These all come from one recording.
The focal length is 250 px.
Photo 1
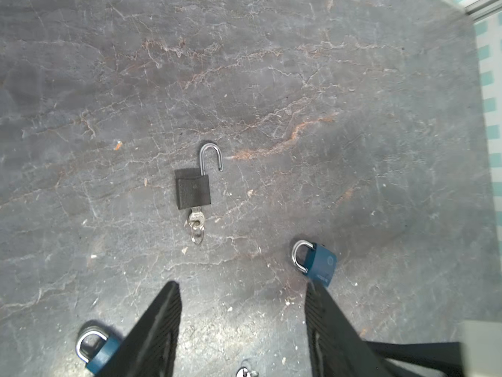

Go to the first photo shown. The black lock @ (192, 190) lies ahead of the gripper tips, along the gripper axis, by 5.5 inches.
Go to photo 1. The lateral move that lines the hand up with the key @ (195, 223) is 1.7 inches to the left.
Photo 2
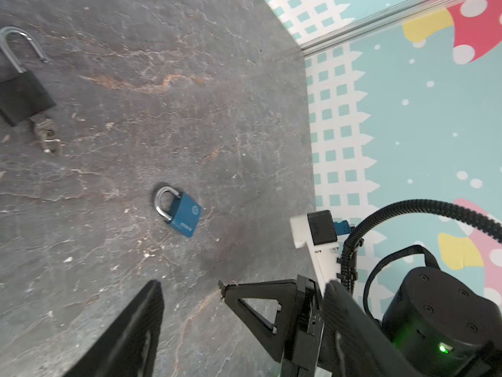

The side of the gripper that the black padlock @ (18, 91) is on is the left.
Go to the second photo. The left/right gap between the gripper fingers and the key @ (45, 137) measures 5.9 inches to the left.
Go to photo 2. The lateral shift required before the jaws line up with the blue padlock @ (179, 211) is 2.6 inches to the left.
